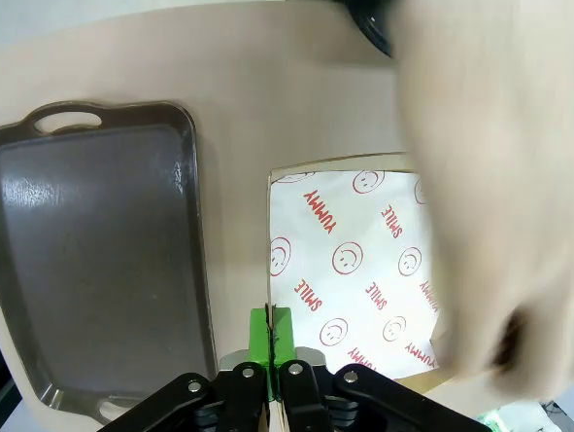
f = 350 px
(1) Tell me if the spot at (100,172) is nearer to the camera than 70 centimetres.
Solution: Yes.
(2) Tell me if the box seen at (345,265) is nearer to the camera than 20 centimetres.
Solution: Yes.
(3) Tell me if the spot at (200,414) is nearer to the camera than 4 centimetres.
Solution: No.
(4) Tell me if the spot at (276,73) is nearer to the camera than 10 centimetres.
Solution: No.
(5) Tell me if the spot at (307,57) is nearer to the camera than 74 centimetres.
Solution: Yes.
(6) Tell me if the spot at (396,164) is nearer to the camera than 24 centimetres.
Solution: Yes.
